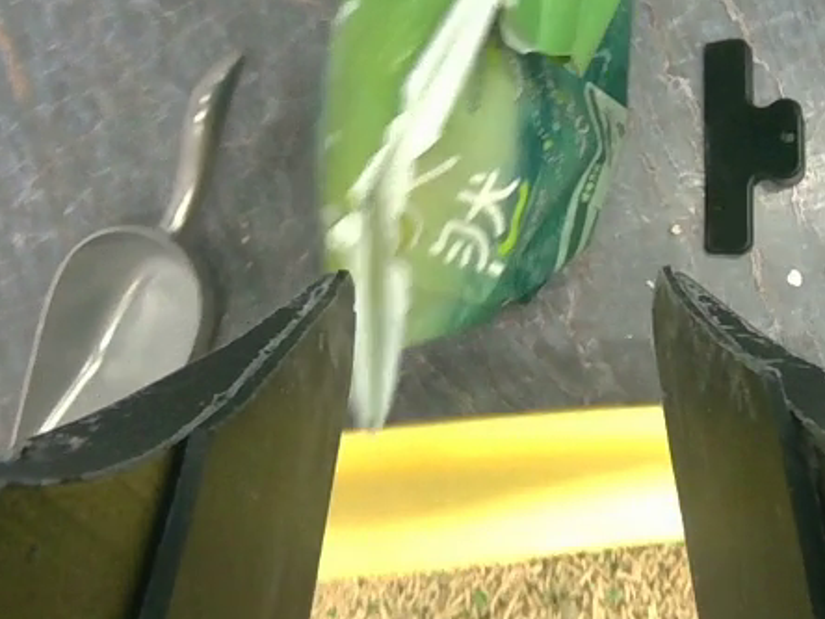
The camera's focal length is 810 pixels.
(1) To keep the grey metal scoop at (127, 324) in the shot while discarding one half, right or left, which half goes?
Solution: Right
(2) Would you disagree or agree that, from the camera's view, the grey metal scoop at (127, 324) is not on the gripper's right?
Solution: Agree
